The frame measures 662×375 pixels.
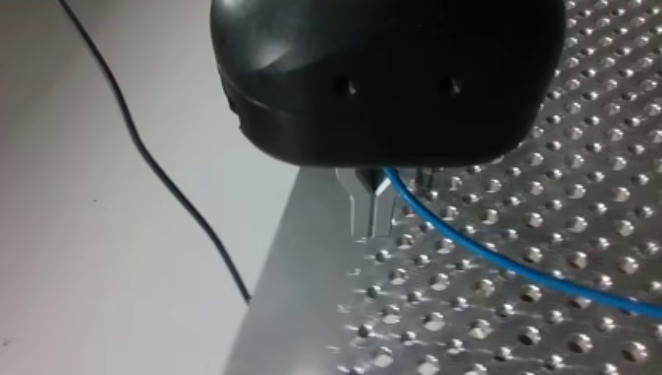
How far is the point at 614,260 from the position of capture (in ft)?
0.715

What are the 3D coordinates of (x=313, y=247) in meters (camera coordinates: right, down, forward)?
(-0.013, 0.024, 0.255)

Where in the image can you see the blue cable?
(500, 258)

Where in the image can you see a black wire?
[167, 183]

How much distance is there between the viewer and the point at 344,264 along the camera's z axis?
24.4 centimetres

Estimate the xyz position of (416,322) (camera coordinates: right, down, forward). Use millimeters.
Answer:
(37, 56, 220)

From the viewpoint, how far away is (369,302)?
23.0cm

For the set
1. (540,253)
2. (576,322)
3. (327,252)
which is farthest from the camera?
(327,252)

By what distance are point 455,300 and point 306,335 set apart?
0.236 ft

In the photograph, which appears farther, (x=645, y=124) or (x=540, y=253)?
(x=645, y=124)

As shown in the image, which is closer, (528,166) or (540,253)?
(540,253)

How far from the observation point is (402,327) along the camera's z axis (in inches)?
8.65

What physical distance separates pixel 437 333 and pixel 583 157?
125 millimetres

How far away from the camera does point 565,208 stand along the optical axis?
9.36 inches

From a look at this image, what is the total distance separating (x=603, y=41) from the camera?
0.995 feet

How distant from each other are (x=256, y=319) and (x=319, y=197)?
7.7 cm

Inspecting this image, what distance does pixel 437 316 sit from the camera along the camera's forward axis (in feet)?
0.719

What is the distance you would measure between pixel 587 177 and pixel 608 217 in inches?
1.04

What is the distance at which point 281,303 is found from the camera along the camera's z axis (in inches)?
9.40
